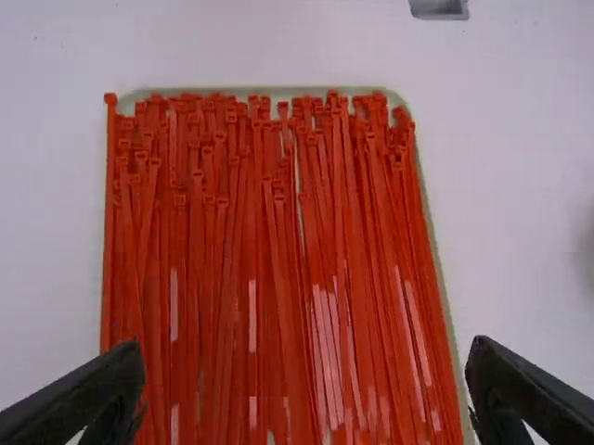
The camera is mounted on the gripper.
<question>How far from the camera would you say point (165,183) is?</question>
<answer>11.4 in</answer>
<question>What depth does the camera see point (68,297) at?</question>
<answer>10.3 in</answer>
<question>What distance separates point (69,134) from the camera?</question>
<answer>11.6 in</answer>
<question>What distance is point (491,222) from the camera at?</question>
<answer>12.9 in</answer>
